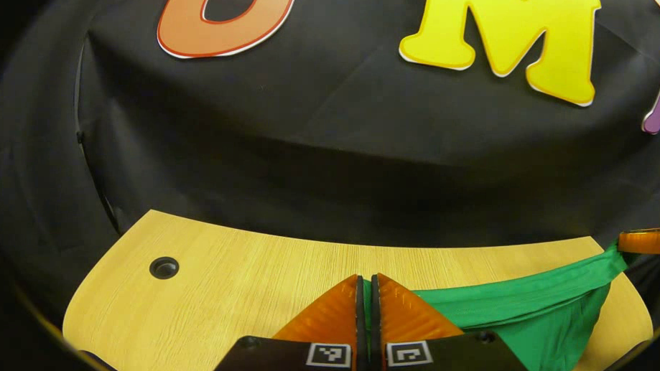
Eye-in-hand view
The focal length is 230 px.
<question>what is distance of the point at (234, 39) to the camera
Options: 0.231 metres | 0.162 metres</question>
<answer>0.231 metres</answer>
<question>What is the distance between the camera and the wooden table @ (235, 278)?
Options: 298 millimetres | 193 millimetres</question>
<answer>298 millimetres</answer>
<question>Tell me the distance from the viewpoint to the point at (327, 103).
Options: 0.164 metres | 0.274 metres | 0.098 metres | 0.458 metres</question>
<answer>0.274 metres</answer>
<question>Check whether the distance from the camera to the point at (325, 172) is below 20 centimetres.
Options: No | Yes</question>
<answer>No</answer>
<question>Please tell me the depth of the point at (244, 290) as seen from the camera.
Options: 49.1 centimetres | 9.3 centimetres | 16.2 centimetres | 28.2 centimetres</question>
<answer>28.2 centimetres</answer>
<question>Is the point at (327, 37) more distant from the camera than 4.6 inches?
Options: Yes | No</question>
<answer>Yes</answer>
